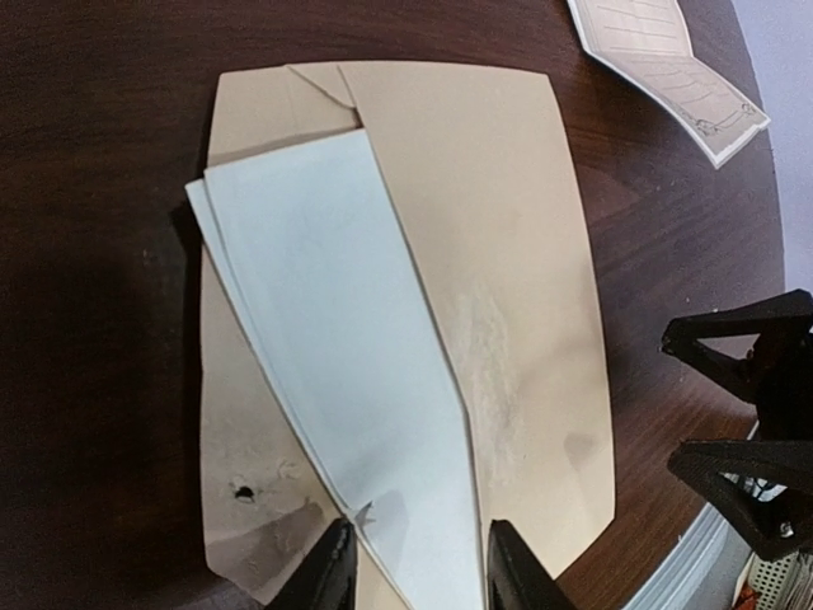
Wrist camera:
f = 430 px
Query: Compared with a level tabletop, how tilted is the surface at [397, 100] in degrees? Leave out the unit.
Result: 0
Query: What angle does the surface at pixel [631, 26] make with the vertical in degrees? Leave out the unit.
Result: 88
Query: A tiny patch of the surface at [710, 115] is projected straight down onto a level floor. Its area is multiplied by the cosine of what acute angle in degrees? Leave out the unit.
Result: 39
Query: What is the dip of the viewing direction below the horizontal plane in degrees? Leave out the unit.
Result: 59
